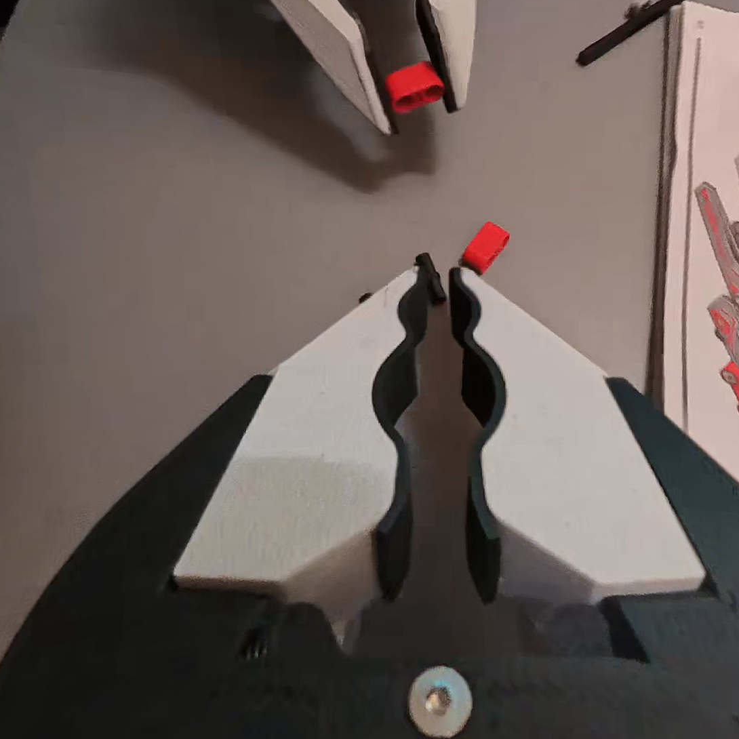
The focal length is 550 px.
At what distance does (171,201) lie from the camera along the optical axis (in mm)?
188

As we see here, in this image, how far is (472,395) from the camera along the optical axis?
0.108m

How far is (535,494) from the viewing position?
0.240 ft

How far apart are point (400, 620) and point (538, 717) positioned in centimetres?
10.3

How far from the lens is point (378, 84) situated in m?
0.138

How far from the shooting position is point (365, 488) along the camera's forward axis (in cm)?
7.7

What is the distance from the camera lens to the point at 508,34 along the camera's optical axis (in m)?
0.183

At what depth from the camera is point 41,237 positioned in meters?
0.192

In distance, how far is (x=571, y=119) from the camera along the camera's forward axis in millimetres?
171

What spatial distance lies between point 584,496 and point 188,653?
0.050 meters

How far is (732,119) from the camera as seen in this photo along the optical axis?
0.518ft

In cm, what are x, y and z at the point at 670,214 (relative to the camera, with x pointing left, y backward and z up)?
(-9.3, -15.3, 4.8)

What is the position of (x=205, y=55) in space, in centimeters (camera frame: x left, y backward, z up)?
(5.9, -20.0, 11.6)

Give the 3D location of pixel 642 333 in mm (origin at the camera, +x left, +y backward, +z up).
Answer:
(-82, -152, 11)
